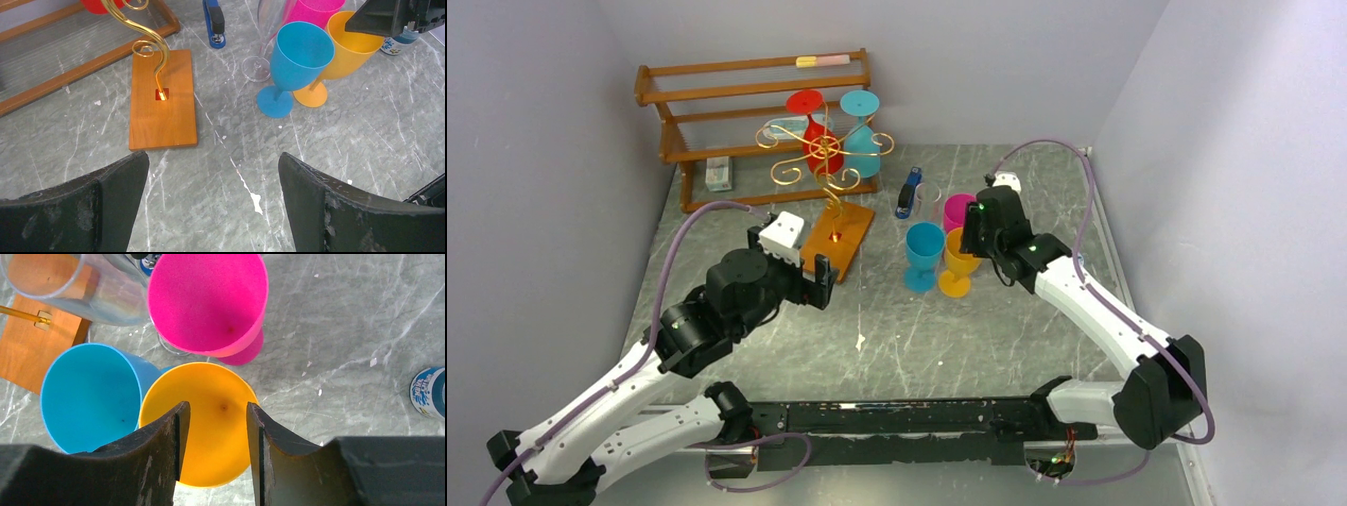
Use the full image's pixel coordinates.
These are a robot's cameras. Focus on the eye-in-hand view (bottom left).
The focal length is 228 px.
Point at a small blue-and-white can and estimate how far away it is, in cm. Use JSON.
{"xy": [429, 393], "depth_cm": 24.2}
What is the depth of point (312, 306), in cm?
29.7
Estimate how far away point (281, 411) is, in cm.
30.1
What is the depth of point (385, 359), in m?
0.28
